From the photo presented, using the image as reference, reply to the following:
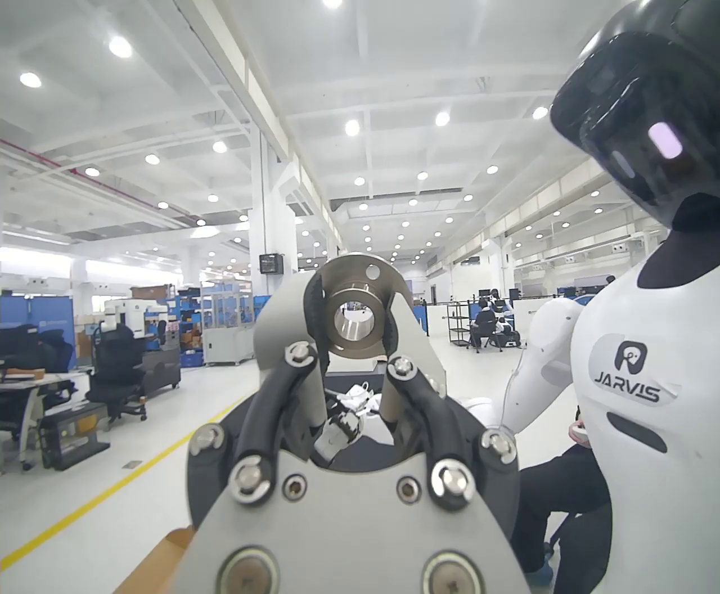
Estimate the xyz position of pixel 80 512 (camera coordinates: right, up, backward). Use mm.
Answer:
(-1755, -1375, -1548)

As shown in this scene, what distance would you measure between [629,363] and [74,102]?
22.660ft

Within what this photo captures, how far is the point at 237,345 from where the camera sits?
619.0 cm

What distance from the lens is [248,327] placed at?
6.397 m

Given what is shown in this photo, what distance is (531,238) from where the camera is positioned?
296.31 inches

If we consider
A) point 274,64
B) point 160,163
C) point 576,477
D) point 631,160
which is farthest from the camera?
point 160,163

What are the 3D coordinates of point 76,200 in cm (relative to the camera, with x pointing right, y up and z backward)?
(-665.8, 243.5, -609.2)

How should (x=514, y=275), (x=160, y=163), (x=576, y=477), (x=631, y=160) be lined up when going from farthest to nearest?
(x=514, y=275) → (x=160, y=163) → (x=576, y=477) → (x=631, y=160)

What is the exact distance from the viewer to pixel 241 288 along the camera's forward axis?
22.180 feet

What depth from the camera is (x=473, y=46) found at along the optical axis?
148.00 inches

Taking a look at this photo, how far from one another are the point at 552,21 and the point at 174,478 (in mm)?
6911

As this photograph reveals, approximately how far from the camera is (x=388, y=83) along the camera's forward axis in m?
4.334

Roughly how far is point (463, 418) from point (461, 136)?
6.860m

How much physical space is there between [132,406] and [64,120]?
16.696ft

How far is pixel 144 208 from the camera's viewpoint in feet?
21.904

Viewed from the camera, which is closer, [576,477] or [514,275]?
[576,477]

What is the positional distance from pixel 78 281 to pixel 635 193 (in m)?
9.480

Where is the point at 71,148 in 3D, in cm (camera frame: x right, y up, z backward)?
(-529.1, 289.2, -464.6)

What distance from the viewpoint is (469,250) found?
307.89 inches

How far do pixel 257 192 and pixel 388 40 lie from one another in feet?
11.807

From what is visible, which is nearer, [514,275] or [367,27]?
[367,27]

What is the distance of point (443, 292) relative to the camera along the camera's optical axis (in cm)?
768.3
